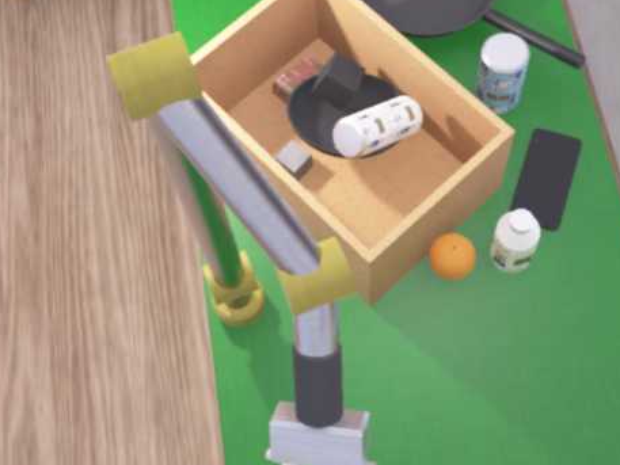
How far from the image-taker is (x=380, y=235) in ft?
4.696

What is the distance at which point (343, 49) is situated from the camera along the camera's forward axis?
1.520 meters

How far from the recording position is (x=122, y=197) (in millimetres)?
2365

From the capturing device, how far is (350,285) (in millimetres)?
879

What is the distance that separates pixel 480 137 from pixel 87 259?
1214mm

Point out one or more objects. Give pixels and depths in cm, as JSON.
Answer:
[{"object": "phone", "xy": [547, 176], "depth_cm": 144.5}, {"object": "cube", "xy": [338, 80], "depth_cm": 140.0}, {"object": "can", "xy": [377, 126], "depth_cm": 129.3}]

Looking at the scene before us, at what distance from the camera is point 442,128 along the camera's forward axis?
1.434 metres

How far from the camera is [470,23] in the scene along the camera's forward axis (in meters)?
1.510

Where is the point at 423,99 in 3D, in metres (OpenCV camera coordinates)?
(0.160, -0.186, 1.418)

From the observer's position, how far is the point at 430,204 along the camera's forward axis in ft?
4.144

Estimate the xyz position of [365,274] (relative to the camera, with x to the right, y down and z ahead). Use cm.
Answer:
(7.1, 5.3, 128.9)

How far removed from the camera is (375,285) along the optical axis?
133.0 centimetres

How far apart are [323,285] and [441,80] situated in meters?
0.547
